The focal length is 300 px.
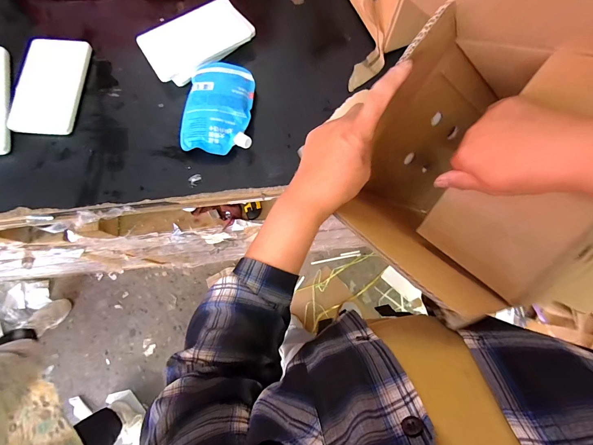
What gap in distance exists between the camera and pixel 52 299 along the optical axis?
1.328m

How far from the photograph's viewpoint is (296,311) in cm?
132.4

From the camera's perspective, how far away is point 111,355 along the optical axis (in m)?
1.262

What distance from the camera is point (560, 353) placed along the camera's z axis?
21.6cm

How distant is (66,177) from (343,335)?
0.630 meters

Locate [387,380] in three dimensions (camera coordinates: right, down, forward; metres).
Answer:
(0.065, 0.113, 0.216)

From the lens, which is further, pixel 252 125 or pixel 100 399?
pixel 100 399

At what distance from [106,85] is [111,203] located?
27.2 centimetres

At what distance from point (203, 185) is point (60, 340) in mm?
1163

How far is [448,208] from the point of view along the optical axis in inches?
13.65

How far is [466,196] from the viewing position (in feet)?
1.090

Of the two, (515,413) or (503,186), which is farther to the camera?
(503,186)

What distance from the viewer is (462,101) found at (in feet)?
1.540

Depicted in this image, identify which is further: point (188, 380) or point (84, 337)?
point (84, 337)

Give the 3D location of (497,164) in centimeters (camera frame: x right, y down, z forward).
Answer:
(18.8, -5.5, 28.3)

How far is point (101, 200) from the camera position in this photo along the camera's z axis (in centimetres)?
60.1

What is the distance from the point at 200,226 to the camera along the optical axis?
738 millimetres

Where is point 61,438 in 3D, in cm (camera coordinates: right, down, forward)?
(-65.6, 60.1, 84.5)

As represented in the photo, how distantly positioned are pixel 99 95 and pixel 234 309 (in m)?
0.627

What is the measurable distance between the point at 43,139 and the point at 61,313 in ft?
3.172

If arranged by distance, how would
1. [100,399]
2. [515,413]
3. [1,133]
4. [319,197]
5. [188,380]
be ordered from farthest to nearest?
[100,399] > [1,133] > [319,197] > [188,380] > [515,413]

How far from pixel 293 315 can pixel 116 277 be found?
0.790 metres

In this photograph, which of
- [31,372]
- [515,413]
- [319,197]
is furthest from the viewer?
[31,372]
